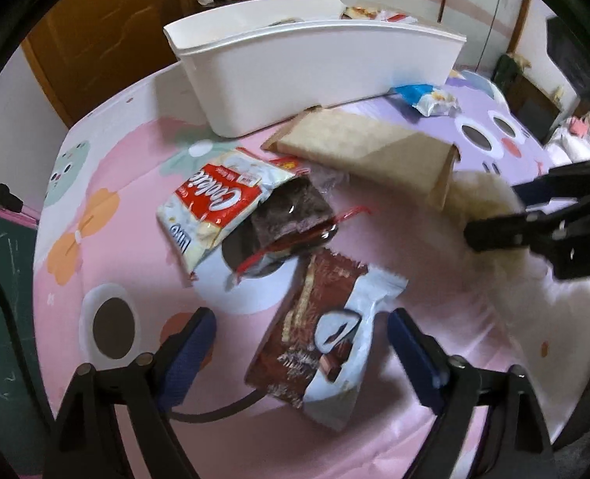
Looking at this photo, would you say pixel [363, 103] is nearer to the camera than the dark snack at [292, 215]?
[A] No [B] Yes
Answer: [A]
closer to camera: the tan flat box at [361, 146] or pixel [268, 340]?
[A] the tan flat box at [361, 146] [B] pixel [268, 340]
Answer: [B]
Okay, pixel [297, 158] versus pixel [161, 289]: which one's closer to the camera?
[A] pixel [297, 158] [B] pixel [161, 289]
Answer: [B]
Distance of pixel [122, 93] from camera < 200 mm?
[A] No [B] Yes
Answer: [A]
